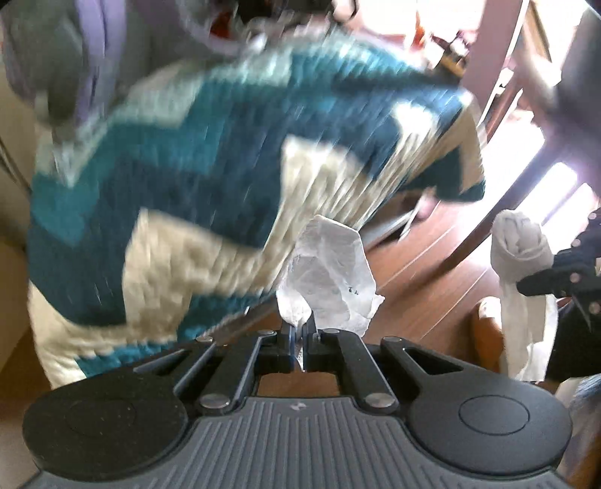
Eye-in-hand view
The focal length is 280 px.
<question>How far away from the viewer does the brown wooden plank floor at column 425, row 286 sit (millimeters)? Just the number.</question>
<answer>587</answer>
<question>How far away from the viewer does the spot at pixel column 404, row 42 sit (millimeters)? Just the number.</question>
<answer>648</answer>
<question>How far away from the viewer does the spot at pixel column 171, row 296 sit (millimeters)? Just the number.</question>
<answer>231</answer>
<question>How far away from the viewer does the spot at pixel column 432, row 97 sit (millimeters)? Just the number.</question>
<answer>316</answer>
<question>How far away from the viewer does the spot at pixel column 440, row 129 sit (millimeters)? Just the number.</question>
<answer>316</answer>
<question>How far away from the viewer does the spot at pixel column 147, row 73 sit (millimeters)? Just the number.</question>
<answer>324</answer>
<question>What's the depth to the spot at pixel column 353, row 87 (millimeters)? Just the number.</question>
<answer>322</answer>
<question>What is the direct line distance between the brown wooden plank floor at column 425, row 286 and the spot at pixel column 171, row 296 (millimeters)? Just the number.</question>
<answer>537</answer>
